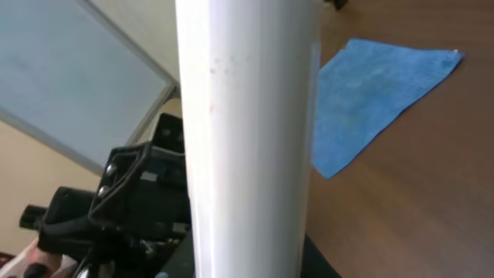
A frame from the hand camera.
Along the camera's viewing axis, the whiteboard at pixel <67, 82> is 46.6 inches out.
